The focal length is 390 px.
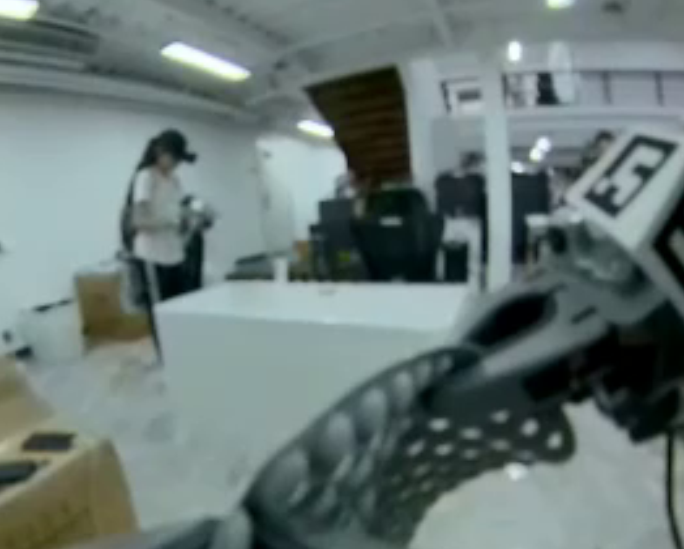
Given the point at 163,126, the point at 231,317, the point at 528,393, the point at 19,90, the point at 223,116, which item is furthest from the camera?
the point at 223,116

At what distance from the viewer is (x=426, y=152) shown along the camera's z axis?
15.163 ft

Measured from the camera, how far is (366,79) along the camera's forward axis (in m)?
4.768

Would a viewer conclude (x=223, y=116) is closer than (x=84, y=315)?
No

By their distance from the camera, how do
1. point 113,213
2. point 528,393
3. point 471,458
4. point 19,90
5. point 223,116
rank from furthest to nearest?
point 223,116 → point 113,213 → point 19,90 → point 471,458 → point 528,393

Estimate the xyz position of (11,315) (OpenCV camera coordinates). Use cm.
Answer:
(-276.8, 28.6, 256.6)

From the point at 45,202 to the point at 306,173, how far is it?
4.056 metres

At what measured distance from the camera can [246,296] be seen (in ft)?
6.466

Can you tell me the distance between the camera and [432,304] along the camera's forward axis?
1.654 metres

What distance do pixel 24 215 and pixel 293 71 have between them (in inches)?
130.17

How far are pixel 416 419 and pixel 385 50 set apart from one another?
4.668m

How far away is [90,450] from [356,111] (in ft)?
16.648

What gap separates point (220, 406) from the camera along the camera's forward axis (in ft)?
5.642

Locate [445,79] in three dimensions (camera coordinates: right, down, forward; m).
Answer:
(1.420, -2.533, 5.143)

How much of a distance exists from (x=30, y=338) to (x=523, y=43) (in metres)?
5.293

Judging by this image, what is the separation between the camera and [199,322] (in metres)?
1.699

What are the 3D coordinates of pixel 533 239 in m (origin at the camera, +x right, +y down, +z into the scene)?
(1.953, -0.376, 4.066)

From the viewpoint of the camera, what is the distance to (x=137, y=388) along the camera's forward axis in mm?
2106

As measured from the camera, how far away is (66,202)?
10.092 feet

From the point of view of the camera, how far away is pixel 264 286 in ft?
7.206

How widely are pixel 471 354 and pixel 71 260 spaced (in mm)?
3900

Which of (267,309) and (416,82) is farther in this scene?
(416,82)

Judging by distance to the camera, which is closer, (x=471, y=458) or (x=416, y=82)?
(x=471, y=458)
